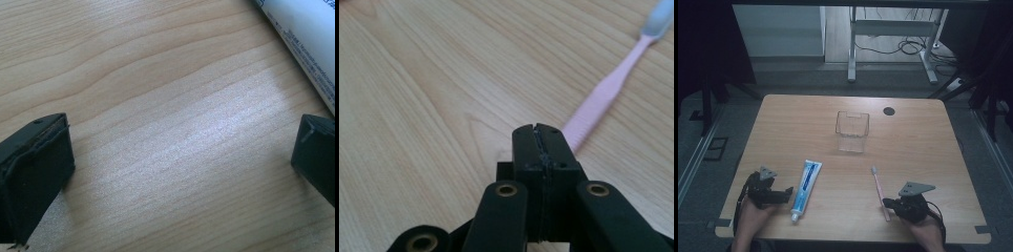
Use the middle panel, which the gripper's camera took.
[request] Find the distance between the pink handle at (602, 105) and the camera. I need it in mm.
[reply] It's 146 mm away.
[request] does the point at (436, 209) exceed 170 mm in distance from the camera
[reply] nope
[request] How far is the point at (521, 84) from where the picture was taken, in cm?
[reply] Depth: 16.2 cm.
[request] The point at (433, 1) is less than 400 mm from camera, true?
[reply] yep
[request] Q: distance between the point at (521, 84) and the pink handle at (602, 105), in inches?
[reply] About 1.9 in apart.
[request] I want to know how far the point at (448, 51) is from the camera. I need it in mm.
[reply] I'd say 188 mm.
